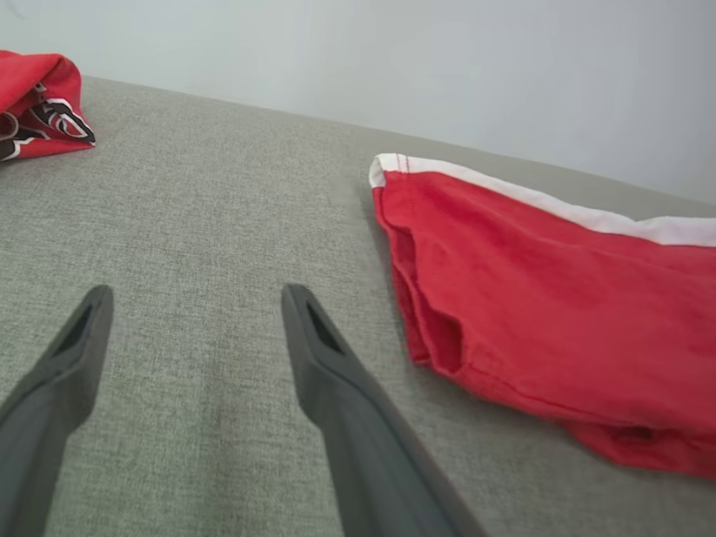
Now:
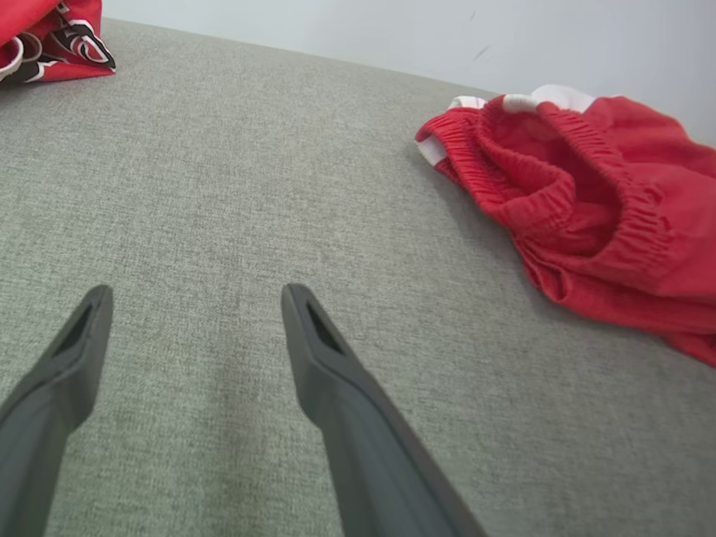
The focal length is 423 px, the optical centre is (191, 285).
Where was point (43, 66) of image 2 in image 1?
[19, 144]
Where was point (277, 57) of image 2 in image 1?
[260, 123]
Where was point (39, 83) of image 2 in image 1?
[15, 160]
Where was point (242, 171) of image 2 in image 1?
[223, 259]
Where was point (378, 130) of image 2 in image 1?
[362, 206]
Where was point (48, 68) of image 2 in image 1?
[24, 146]
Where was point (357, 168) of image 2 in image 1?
[341, 252]
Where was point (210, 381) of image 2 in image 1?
[189, 520]
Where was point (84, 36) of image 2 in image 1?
[62, 114]
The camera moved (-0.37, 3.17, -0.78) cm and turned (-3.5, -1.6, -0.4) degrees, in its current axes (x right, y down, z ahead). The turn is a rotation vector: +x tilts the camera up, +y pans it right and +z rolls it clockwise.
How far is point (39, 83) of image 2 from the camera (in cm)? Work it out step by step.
In image 1: (15, 160)
Lens distortion: small
With the camera's turn undone = (15, 160) rotated by (3.5, 1.6, 0.4) degrees = (26, 132)
Disparity in y = 132 − 83 = 49 px
Pixels from centre = 132 − 285 = -153 px
Depth = (focal length × move down − pixels from centre × move ahead) ÷ disparity = (423 × 3.17 − (-153) × (-0.78)) ÷ 49 = (1340.91 − 119.34) ÷ 49 = 1221.57 ÷ 49 = 24.9 cm
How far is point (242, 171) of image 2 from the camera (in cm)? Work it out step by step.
In image 1: (223, 259)
Lens distortion: small
With the camera's turn undone = (223, 259) rotated by (3.5, 1.6, 0.4) degrees = (235, 233)
Disparity in y = 233 − 171 = 62 px
Pixels from centre = 233 − 285 = -52 px
Depth = (focal length × move down − pixels from centre × move ahead) ÷ disparity = (423 × 3.17 − (-52) × (-0.78)) ÷ 62 = (1340.91 − 40.56) ÷ 62 = 1300.35 ÷ 62 = 21.0 cm
